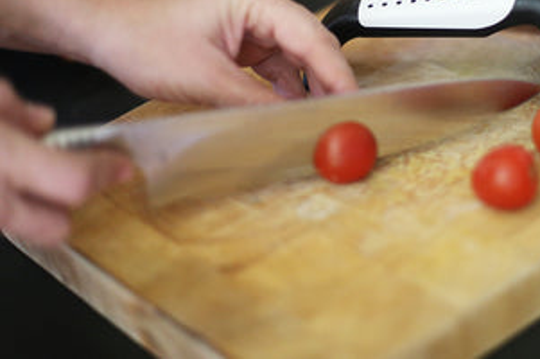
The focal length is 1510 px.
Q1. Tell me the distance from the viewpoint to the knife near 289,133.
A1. The knife near 289,133 appears at a camera distance of 69.8 centimetres.

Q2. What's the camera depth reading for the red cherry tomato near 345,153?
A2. The distance between the camera and the red cherry tomato near 345,153 comes out to 69.2 centimetres.

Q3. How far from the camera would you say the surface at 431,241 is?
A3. The surface at 431,241 appears at a camera distance of 66.6 centimetres.

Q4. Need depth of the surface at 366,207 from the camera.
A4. The estimated depth of the surface at 366,207 from the camera is 69.2 centimetres.

